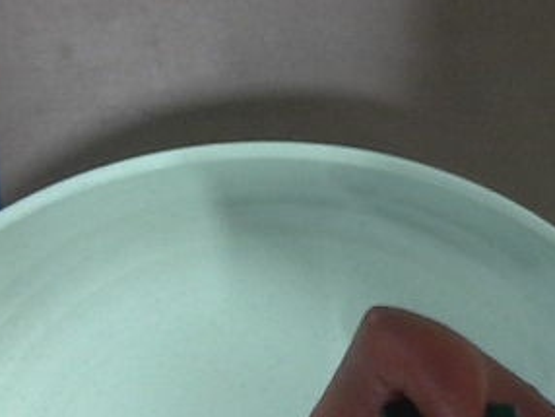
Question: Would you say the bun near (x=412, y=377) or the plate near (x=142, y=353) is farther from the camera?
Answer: plate

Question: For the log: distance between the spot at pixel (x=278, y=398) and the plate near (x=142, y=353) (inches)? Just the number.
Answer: 1.3

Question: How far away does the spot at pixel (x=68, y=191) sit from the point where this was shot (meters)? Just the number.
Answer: 0.175

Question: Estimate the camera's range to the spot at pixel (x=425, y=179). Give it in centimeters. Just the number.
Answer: 17.4

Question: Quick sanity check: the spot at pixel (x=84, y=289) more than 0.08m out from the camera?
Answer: Yes.

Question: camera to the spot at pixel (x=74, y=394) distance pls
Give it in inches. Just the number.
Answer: 8.3

